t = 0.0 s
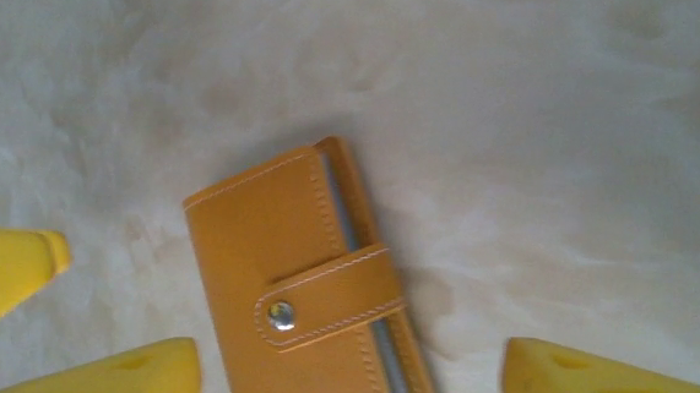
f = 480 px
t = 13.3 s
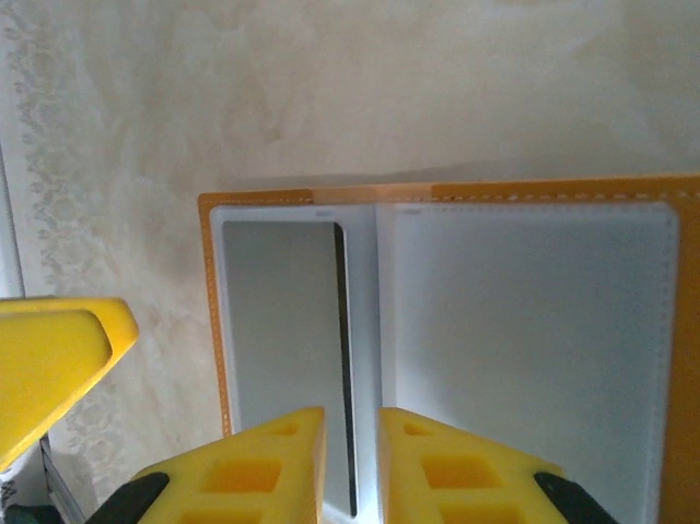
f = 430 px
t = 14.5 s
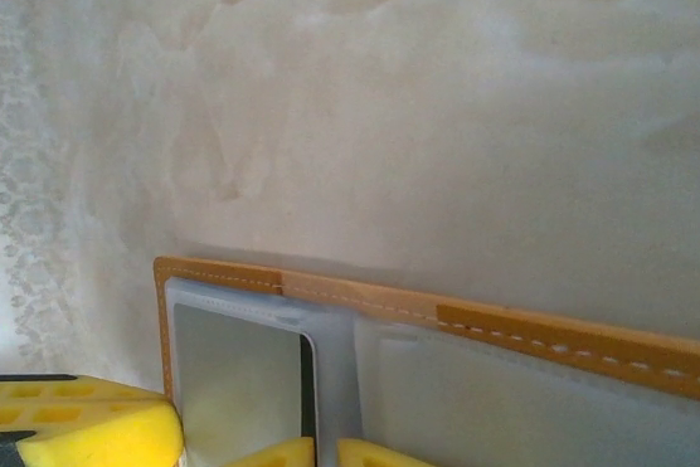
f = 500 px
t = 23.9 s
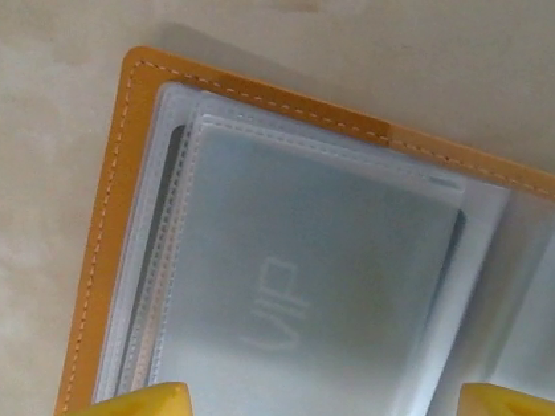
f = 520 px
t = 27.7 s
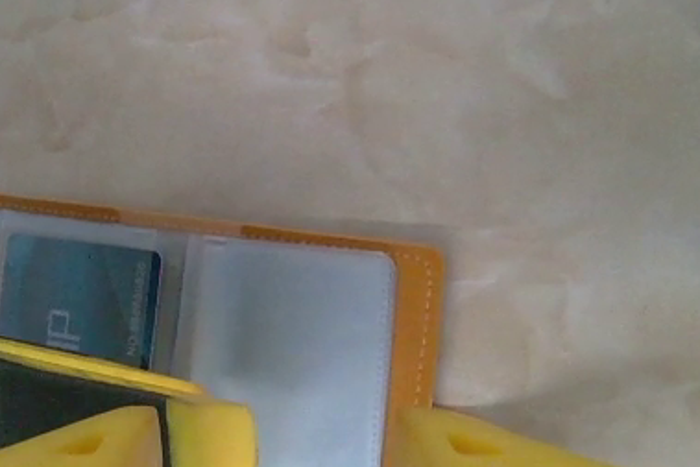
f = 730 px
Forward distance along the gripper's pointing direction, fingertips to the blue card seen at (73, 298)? Approximately 11.1 cm.
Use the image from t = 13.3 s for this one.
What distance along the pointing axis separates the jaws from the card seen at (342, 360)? Approximately 2.8 cm.
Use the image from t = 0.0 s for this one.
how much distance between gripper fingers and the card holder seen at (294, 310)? Approximately 6.4 cm.
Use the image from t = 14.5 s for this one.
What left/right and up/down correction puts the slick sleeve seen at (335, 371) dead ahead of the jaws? Right: 0.1 cm, up: 1.5 cm.
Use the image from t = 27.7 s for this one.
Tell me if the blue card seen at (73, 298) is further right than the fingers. No.
